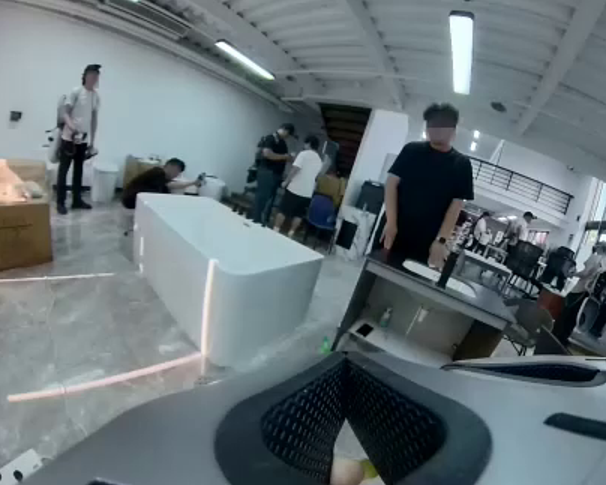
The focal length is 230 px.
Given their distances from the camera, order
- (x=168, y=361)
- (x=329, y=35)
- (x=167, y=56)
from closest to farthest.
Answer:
(x=168, y=361)
(x=329, y=35)
(x=167, y=56)

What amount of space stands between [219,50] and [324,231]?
4076mm

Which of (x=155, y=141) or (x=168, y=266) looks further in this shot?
(x=155, y=141)

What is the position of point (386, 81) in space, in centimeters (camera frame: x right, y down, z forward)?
(115.9, -241.4, 279.2)

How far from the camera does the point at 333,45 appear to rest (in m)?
2.641

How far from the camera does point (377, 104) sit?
3606 mm

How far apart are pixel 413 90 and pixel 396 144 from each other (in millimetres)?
1627

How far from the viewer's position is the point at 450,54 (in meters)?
1.800

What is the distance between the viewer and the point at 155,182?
8.621ft

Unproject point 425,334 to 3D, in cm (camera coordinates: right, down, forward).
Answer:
(85.8, 67.2, 141.4)

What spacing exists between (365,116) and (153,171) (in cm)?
409.1

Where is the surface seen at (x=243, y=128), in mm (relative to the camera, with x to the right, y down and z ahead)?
(-1455, -2661, 5039)

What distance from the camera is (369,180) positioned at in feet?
13.408

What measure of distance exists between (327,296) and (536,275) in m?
3.906

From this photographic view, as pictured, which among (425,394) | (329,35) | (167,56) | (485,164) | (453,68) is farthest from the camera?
(485,164)

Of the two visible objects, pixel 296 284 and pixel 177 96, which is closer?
pixel 296 284

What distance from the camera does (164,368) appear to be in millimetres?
1040

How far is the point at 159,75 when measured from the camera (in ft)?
10.760

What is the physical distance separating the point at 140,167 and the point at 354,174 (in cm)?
372.8

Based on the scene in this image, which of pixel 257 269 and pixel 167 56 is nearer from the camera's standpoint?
pixel 257 269

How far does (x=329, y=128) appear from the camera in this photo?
5.140 meters

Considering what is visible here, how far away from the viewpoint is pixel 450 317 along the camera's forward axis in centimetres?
130.6

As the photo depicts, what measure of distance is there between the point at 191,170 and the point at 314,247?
311.4 cm
